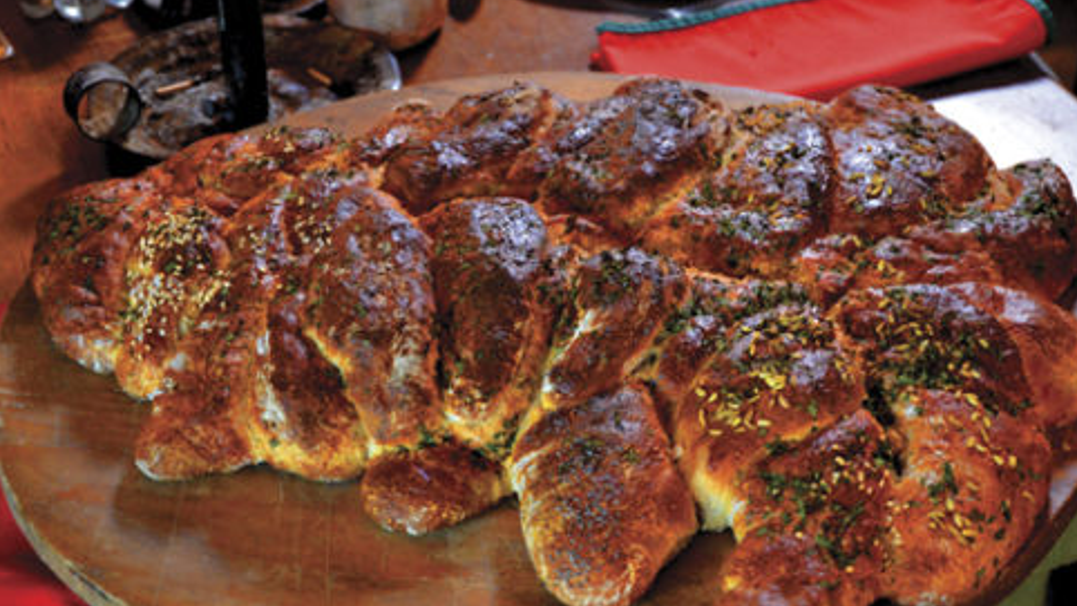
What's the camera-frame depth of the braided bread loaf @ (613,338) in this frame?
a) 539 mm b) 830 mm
b
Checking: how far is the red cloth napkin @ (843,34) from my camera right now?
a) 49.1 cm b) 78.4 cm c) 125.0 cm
c
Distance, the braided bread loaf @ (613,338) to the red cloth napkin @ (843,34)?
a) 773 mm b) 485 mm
b
